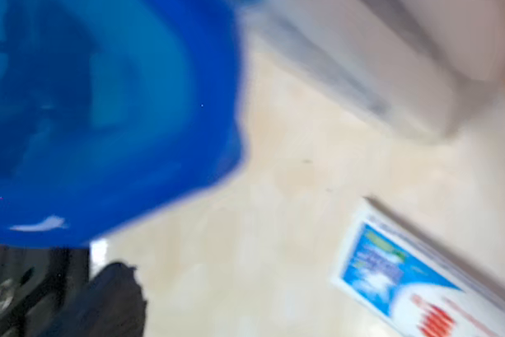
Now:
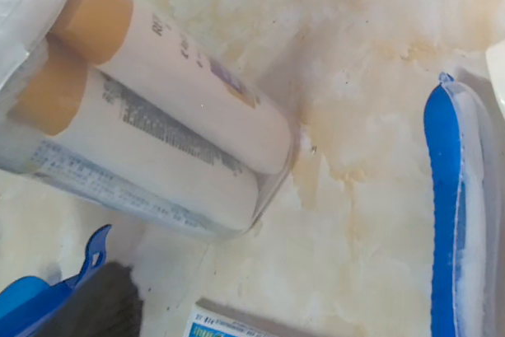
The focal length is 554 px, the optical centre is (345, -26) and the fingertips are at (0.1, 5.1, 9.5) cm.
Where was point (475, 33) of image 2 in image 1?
out of view
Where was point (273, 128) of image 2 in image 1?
[490, 26]
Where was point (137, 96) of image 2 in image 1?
out of view
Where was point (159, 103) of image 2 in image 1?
out of view
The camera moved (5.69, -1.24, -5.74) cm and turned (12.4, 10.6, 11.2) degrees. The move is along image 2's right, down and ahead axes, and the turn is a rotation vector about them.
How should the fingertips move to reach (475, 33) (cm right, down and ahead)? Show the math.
Same point in image 1: out of view, so can't triangulate
Depth by eye ≈ 24.0 cm
Right of the camera ≈ 5.6 cm
Down from the camera ≈ 2.4 cm
Offset = (right, down, depth) - fingertips = (5.6, 2.4, 24.0) - (0.1, 5.1, 9.5) = (5.5, -2.7, 14.5) cm
Is that point where the fingertips would close? no
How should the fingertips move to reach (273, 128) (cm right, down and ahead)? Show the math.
Same point in image 1: (490, 26)
Lens distortion: small
Corrected for the turn = (490, 26) rotated by (-12.4, -10.6, -11.2) degrees = (407, 127)
Disparity in x = 407 - 273 = 134 px
Pixels from centre = 407 - 345 = 62 px
Depth = (focal length × move right - pixels from centre × move ahead) / disparity = (554 × 5.69 - 62 × (-5.74)) / 134 = (3152.26 - (-355.88)) / 134 = 3508.14 / 134 = 26.2 cm
Right of the camera ≈ -3.4 cm
Down from the camera ≈ 6.8 cm
Offset = (right, down, depth) - fingertips = (-3.4, 6.8, 26.2) - (0.1, 5.1, 9.5) = (-3.5, 1.7, 16.7) cm
Is that point where the fingertips would close? no
